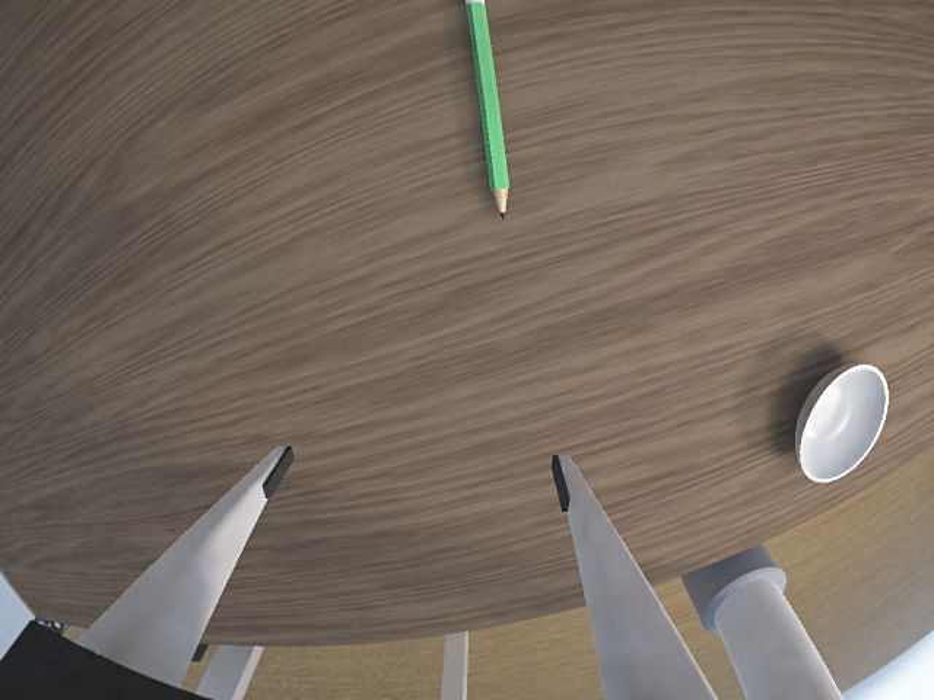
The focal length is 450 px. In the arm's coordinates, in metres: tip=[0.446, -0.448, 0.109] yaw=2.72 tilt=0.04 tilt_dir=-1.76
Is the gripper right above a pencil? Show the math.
Pencil: at (488, 102)
Where the gripper would land: (443, 349)
Error right in the picture ~ 0.024 m
Error up in the picture ~ 0.138 m
Picture right, in the arm's axes = (cos(yaw), sin(yaw)) = (cos(2.72), sin(2.72)) = (-0.912, 0.409)
Picture up, in the arm's axes = (-sin(yaw), cos(yaw)) = (-0.409, -0.912)
Move = error right * picture right + error up * picture up = 0.024 * (-0.912, 0.409) + 0.138 * (-0.409, -0.912) = (-0.078, -0.116) m
New position = tip + move = (0.446, -0.448) + (-0.078, -0.116) = (0.368, -0.564) m
Length of the move = sqrt((-0.078)**2 + (-0.116)**2) = 0.140 m
Lined up (within 0.02 m)? 0.140 >= 0.02, so no
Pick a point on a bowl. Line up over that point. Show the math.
Bowl: at (841, 422)
Where the gripper would land: (443, 349)
Error right in the picture ~ 0.311 m
Error up in the picture ~ -0.053 m
Picture right, in the arm's axes = (cos(yaw), sin(yaw)) = (cos(2.72), sin(2.72)) = (-0.912, 0.409)
Picture up, in the arm's axes = (-sin(yaw), cos(yaw)) = (-0.409, -0.912)
Move = error right * picture right + error up * picture up = 0.311 * (-0.912, 0.409) + (-0.053) * (-0.409, -0.912) = (-0.262, 0.176) m
New position = tip + move = (0.446, -0.448) + (-0.262, 0.176) = (0.184, -0.272) m
Length of the move = sqrt((-0.262)**2 + 0.176**2) = 0.316 m
Lined up already (within 0.02 m)? 0.316 >= 0.02, so no
